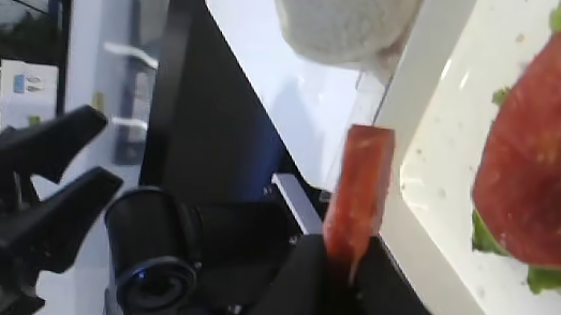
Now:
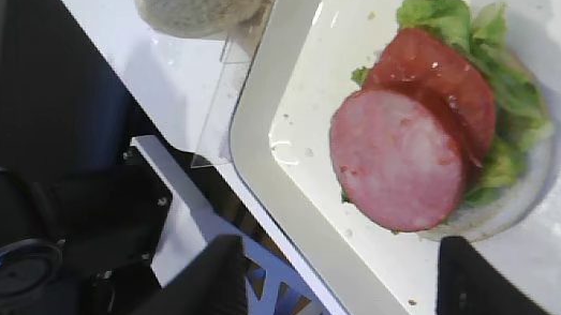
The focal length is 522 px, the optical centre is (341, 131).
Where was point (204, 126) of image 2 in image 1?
[334, 160]
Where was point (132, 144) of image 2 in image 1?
[273, 181]
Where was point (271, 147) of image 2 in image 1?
[401, 186]
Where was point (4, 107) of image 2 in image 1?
[179, 144]
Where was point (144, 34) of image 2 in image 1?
[292, 74]
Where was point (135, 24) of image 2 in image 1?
[288, 63]
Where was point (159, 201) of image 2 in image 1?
[290, 240]
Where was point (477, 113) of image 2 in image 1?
out of view
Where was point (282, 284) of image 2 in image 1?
out of view
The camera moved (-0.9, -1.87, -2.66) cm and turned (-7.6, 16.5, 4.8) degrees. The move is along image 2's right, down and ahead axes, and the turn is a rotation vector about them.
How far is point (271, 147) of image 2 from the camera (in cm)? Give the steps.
In image 1: (401, 186)
Lens distortion: small
Corrected for the turn = (401, 186) rotated by (7.6, -16.5, -4.8) degrees = (251, 117)
Shift in y = 117 − 147 = -30 px
Pixels from centre = 117 − 131 = -14 px
Depth = (focal length × move down − pixels from centre × move ahead) / shift = (522 × (-1.87) − (-14) × (-2.66)) / (-30) = (-976.14 − 37.24) / (-30) = -1013.38 / (-30) = 33.8 cm
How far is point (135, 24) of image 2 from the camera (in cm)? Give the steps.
In image 1: (288, 63)
Lens distortion: small
Corrected for the turn = (288, 63) rotated by (7.6, -16.5, -4.8) degrees = (114, -6)
Shift in y = -6 − 24 = -30 px
Pixels from centre = -6 − 131 = -137 px
Depth = (focal length × move down − pixels from centre × move ahead) / shift = (522 × (-1.87) − (-137) × (-2.66)) / (-30) = (-976.14 − 364.42) / (-30) = -1340.56 / (-30) = 44.7 cm
